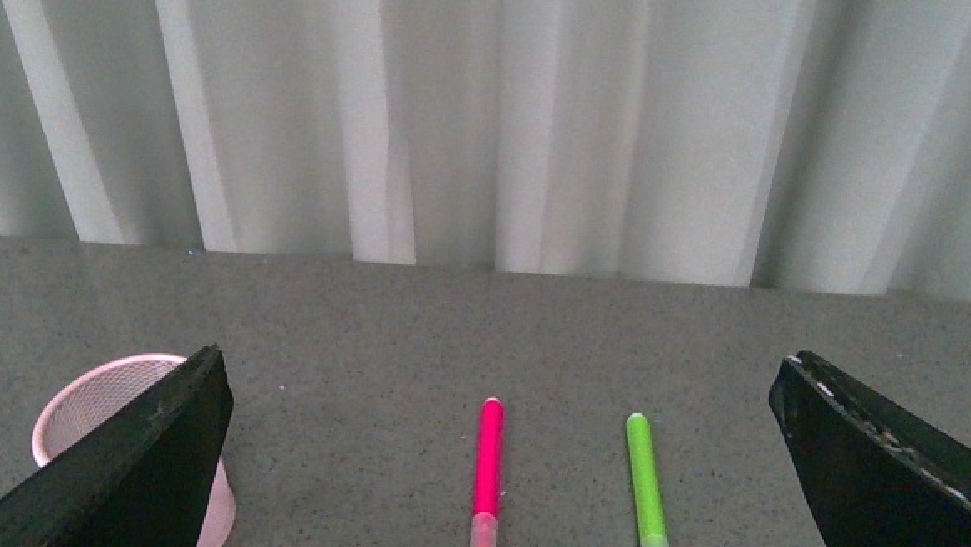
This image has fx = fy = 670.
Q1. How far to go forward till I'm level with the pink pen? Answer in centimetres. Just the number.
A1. 20.1

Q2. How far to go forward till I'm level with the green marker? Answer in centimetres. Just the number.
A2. 17.1

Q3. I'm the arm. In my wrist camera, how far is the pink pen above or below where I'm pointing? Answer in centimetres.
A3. 28.0 down

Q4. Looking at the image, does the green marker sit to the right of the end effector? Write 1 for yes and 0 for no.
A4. 1

